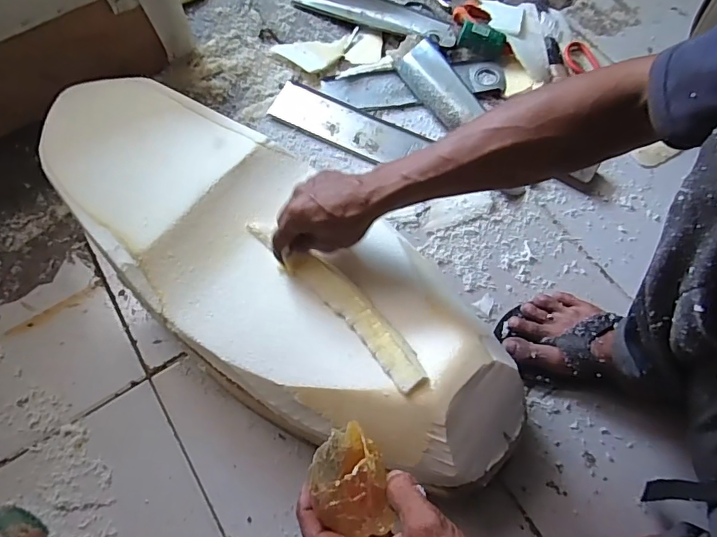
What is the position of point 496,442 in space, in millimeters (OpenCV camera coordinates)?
(140, 176, 487)

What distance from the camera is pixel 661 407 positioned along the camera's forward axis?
58.0 centimetres

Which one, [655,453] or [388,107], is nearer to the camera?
[655,453]

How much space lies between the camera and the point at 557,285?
664mm

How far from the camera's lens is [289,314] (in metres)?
0.535

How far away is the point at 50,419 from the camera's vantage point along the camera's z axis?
23.42 inches

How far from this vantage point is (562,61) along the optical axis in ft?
2.655

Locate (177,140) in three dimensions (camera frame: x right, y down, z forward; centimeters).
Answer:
(-23.7, -16.8, 62.7)

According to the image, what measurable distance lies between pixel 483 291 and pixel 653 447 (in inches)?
10.61

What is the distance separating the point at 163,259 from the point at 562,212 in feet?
1.818

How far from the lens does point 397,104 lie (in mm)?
788

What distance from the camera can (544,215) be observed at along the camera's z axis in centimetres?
70.9

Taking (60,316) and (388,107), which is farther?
(388,107)

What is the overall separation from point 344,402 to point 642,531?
1.215 feet

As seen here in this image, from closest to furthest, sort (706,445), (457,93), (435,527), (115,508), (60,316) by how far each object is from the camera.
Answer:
(435,527)
(706,445)
(115,508)
(60,316)
(457,93)

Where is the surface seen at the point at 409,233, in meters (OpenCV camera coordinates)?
(0.075, -0.052, 0.700)

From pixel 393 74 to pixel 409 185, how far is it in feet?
1.411

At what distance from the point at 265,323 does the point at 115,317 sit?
249 mm

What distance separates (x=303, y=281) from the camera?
21.31 inches

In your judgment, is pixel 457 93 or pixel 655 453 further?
pixel 457 93

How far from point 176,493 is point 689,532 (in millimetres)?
541

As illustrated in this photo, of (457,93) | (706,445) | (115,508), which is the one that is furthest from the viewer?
(457,93)

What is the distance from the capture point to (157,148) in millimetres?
624
